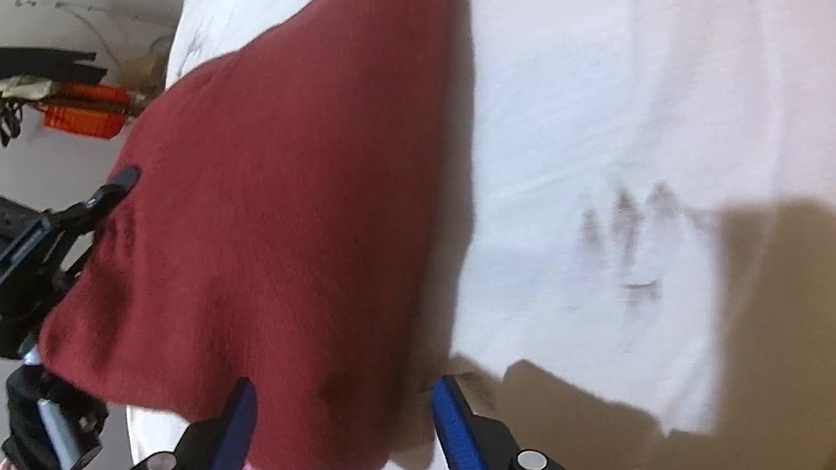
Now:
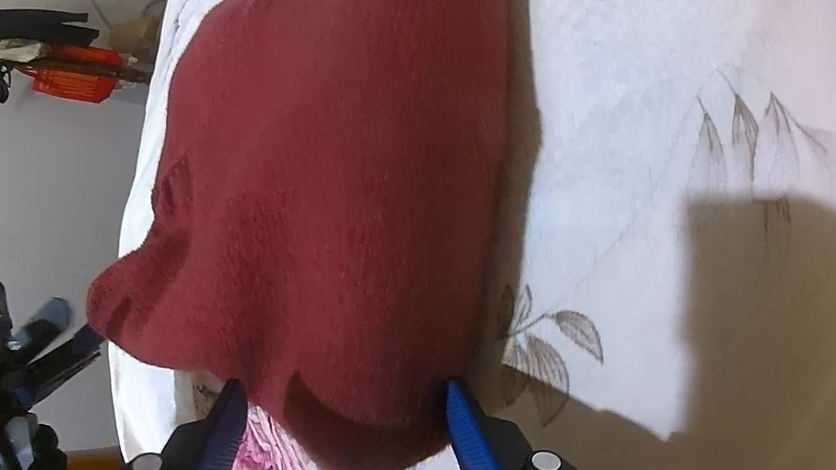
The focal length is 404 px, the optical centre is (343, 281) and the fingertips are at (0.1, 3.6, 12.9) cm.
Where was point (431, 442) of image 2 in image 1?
[373, 464]
